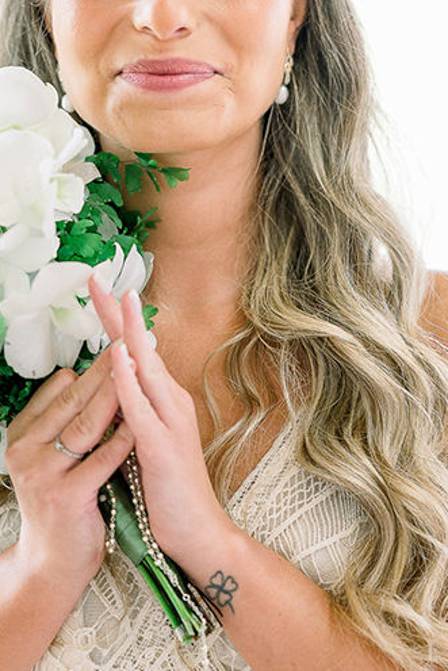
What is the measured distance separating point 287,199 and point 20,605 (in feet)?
2.07

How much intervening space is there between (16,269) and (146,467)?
9.4 inches

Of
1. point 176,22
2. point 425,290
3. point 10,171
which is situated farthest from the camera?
point 425,290

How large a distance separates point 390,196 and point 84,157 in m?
0.60

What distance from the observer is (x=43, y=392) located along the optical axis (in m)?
1.04

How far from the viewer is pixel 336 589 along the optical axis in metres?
1.22

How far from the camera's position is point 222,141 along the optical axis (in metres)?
1.27

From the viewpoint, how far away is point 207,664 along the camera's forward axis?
1212 mm

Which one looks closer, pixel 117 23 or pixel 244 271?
pixel 117 23

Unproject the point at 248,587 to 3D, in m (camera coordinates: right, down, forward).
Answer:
(0.02, 0.24, 1.12)

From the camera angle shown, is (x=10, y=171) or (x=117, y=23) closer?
(x=10, y=171)

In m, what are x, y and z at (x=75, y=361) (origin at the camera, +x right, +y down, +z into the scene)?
(-0.14, 0.02, 1.06)

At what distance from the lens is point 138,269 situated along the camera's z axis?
3.56 feet

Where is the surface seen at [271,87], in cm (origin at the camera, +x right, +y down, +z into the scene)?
(5, -29, 132)

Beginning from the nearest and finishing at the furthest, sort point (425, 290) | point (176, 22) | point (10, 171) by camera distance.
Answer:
point (10, 171) < point (176, 22) < point (425, 290)

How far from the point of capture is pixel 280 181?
58.6 inches

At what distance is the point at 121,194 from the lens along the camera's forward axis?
131 cm

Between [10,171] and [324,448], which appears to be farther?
[324,448]

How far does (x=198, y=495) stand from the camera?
109 centimetres

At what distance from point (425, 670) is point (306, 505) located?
0.21 m

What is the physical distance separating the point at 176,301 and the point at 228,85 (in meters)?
0.30

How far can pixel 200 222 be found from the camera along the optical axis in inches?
56.0

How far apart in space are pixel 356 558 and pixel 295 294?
0.34 meters
